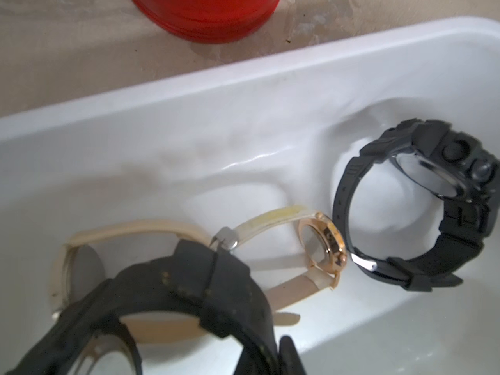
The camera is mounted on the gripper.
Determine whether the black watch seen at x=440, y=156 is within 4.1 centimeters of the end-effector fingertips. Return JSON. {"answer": false}
